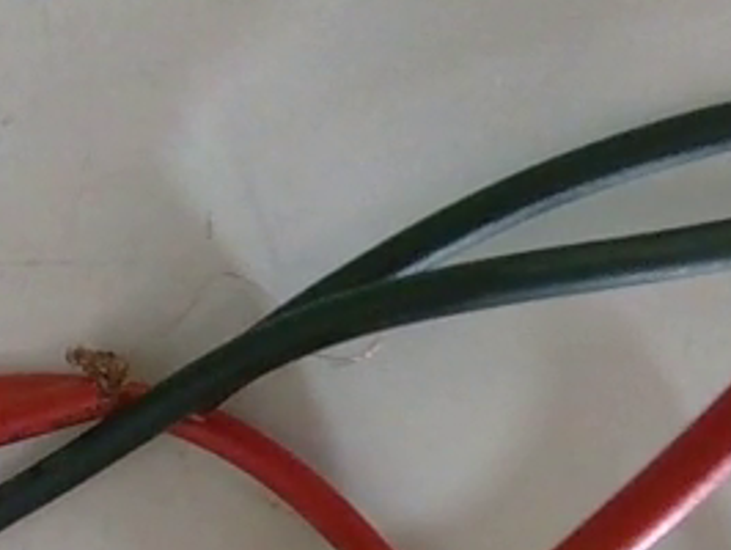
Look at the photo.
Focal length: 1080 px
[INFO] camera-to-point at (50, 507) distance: 8.6 centimetres.
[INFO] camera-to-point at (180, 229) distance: 8.2 centimetres.
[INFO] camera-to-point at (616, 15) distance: 7.9 centimetres.
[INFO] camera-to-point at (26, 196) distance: 8.2 centimetres.
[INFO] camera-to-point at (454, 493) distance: 8.4 centimetres.
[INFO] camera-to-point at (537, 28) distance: 7.9 centimetres.
